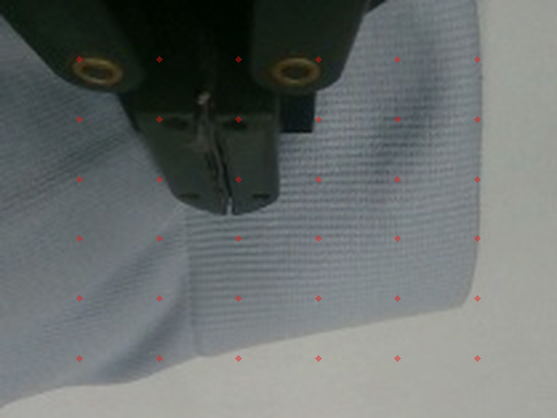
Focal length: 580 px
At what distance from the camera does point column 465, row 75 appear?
121 mm

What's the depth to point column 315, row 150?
104 mm

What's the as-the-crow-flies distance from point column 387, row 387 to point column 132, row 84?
119 mm

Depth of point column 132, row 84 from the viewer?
75 mm

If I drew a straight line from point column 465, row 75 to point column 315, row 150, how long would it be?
41 mm

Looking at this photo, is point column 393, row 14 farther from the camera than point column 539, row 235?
no

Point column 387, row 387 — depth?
161 mm

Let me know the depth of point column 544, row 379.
164 mm

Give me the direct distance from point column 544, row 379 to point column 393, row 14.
120 mm

